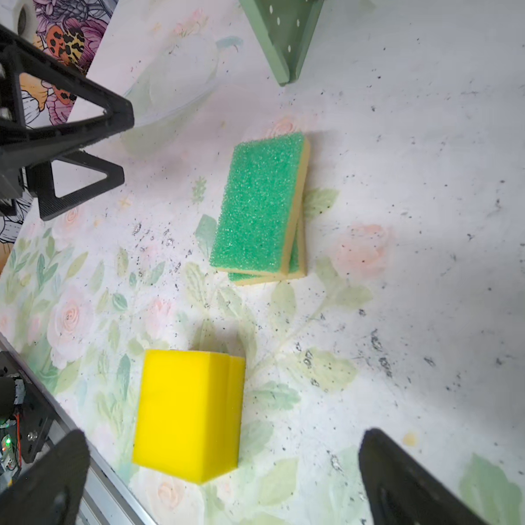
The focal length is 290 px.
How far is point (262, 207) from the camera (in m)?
0.251
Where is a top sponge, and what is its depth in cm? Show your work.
Pixel: (263, 194)
Endpoints: (247, 273), (274, 138)
Apparent size = √((274 - 247)² + (273 - 138)²) = 138 px
Real size ≈ 11.6 cm
Depth = focal length · real size / apparent size = 290 · 11.6 / 138 = 24.4 cm
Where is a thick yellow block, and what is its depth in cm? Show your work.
Pixel: (193, 383)
Endpoints: (138, 412), (240, 420)
Apparent size = √((240 - 138)² + (420 - 412)²) = 102 px
Real size ≈ 8.5 cm
Depth = focal length · real size / apparent size = 290 · 8.5 / 102 = 24.2 cm
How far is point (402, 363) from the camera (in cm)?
20.4
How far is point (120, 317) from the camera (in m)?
0.375
